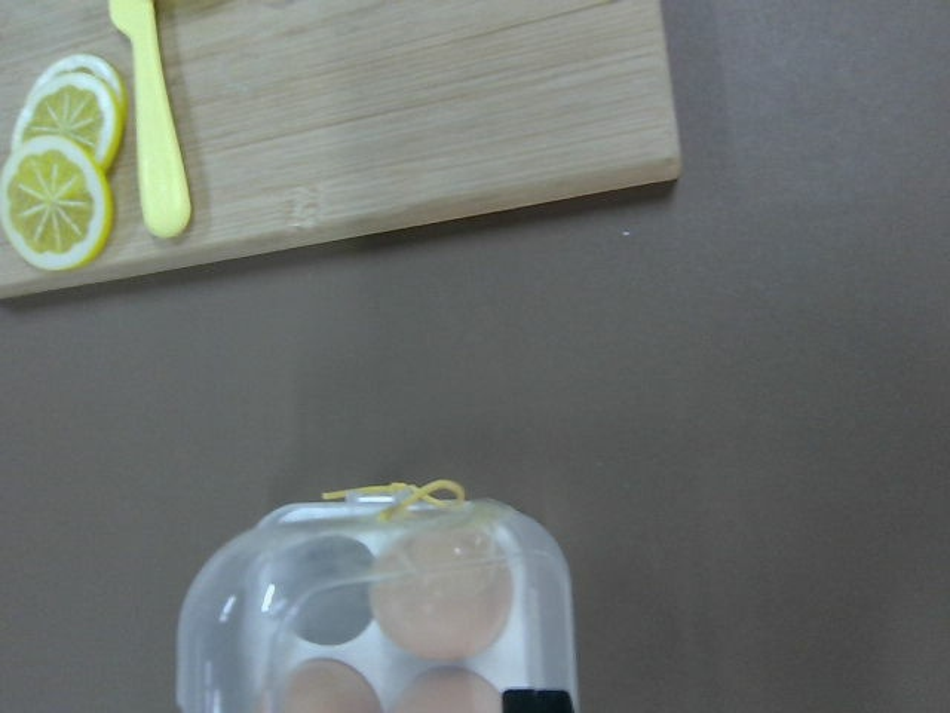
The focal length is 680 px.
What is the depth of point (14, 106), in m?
0.312
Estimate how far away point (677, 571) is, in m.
0.234
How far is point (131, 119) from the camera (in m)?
0.291
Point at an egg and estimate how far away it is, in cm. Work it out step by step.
Position in the image: (463, 585)
Endpoints: (371, 593), (511, 593)
Span in pixels = 511 − 371 = 140 px
Real span ≈ 4.4 cm
Depth = focal length × real span ÷ span in pixels = 680 × 4.4 ÷ 140 = 21.4 cm
